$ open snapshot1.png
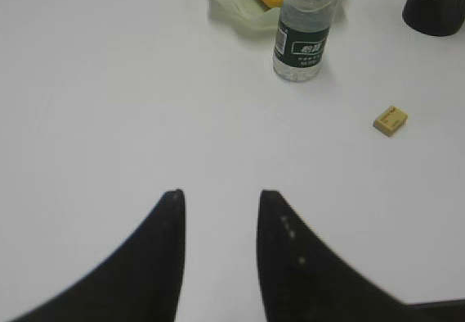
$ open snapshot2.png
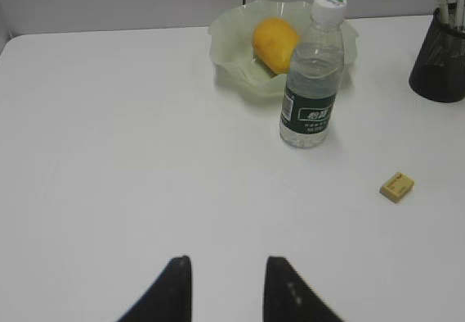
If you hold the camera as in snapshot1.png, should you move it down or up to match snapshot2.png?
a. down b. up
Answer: b
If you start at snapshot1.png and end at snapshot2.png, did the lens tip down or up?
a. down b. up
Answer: b
